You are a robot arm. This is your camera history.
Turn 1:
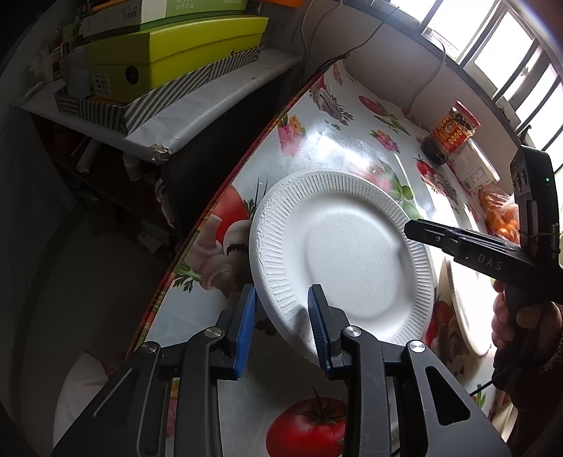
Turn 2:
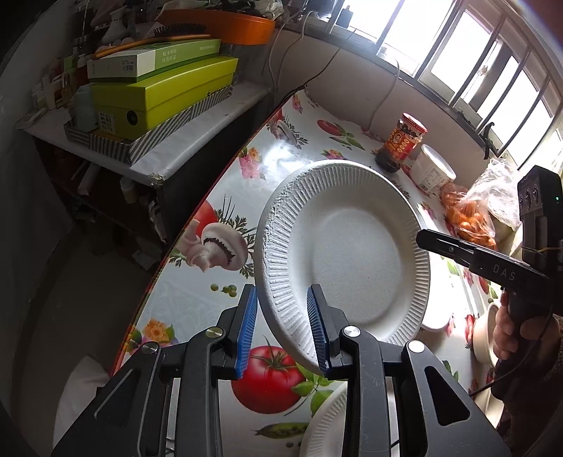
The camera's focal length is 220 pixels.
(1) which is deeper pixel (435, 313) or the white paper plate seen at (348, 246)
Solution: pixel (435, 313)
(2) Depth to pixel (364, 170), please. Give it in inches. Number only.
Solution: 6.8
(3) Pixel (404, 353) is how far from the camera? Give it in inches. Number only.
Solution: 2.6
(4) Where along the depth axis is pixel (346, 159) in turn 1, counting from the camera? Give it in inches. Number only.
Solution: 9.1
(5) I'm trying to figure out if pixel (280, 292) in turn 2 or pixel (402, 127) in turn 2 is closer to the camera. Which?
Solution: pixel (280, 292) in turn 2
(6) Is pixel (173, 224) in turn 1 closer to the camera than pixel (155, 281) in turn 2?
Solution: Nope.
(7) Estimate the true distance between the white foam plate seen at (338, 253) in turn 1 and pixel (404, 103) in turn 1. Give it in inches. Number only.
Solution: 20.2
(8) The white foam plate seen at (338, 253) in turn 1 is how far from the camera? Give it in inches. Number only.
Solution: 6.5
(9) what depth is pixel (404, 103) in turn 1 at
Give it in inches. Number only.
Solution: 16.2
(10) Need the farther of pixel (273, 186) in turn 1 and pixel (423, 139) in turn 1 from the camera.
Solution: pixel (423, 139) in turn 1
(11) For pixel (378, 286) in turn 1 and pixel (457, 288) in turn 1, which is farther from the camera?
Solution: pixel (457, 288) in turn 1
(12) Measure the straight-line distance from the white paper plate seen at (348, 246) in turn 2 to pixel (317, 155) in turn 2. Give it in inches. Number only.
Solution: 10.1
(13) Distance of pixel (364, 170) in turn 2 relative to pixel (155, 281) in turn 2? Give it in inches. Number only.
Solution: 8.5
